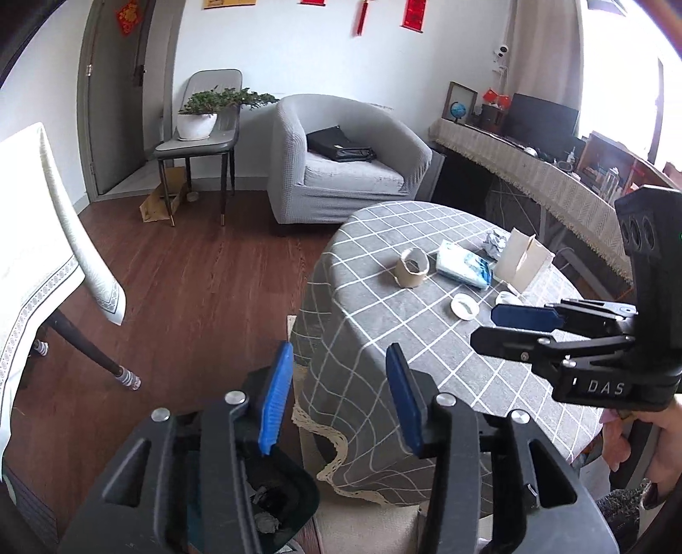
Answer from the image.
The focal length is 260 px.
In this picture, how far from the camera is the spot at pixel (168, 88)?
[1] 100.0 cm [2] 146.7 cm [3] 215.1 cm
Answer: 1
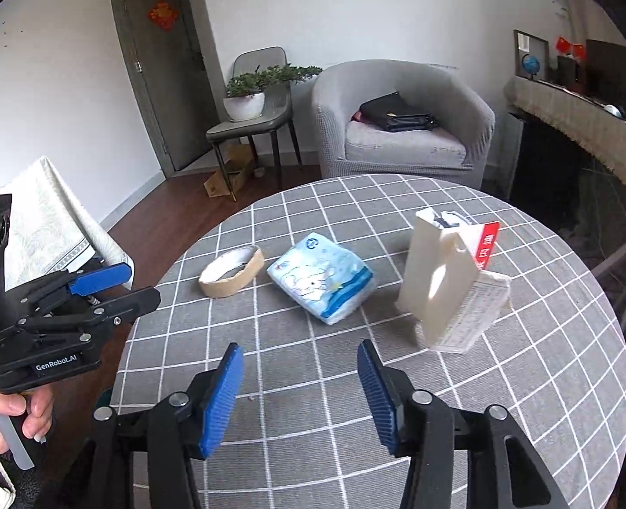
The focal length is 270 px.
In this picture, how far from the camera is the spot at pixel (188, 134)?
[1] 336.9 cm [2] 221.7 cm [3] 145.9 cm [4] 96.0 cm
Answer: 2
